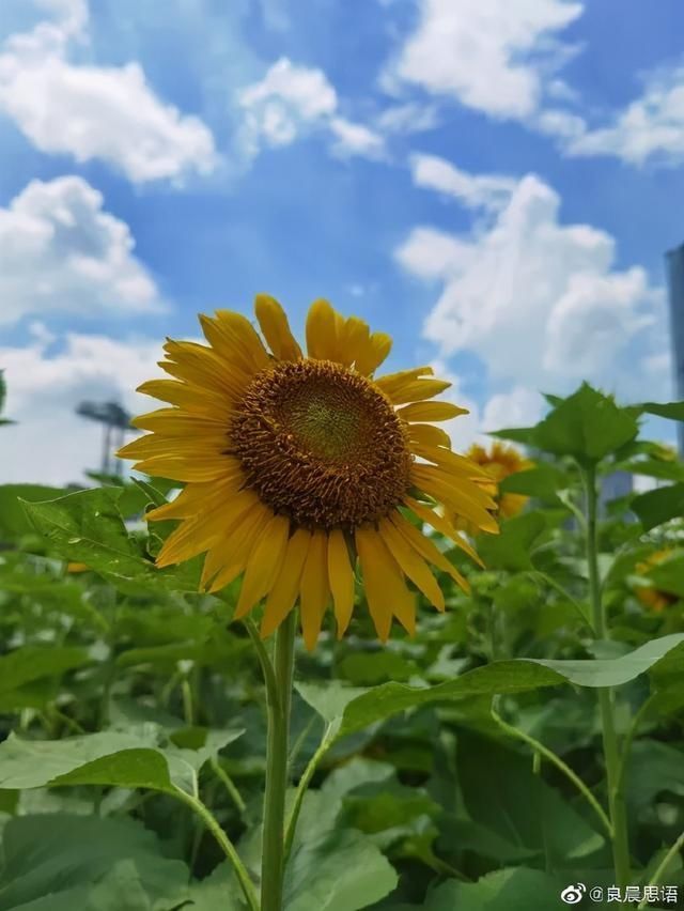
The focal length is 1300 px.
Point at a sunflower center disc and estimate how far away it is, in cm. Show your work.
Pixel: (321, 444)
Endpoints: (248, 388), (398, 502)
Size in pixels = √((398 − 248)² + (502 − 388)²) = 188 px
Actual size ≈ 9.6 cm
Depth = focal length × actual size / size in pixels = 1300 × 9.6 / 188 = 66.4 cm
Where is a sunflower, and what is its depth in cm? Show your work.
Pixel: (308, 468)
Endpoints: (167, 356), (465, 587)
Size in pixels = √((465 − 167)² + (587 − 356)²) = 377 px
Actual size ≈ 19.0 cm
Depth = focal length × actual size / size in pixels = 1300 × 19.0 / 377 = 65.5 cm
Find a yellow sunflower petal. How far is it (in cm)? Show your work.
Pixel: (314, 588)
Endpoints: (309, 650), (319, 528)
Size in pixels = √((319 − 309)² + (650 − 528)²) = 122 px
Actual size ≈ 5.9 cm
Depth = focal length × actual size / size in pixels = 1300 × 5.9 / 122 = 62.9 cm
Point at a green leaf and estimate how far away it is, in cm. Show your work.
Pixel: (102, 539)
Endpoints: (27, 503), (196, 590)
Size in pixels = √((196 − 27)² + (590 − 503)²) = 190 px
Actual size ≈ 9.1 cm
Depth = focal length × actual size / size in pixels = 1300 × 9.1 / 190 = 62.3 cm
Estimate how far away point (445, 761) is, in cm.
93.6
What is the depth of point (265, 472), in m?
0.650
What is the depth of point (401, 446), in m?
0.685
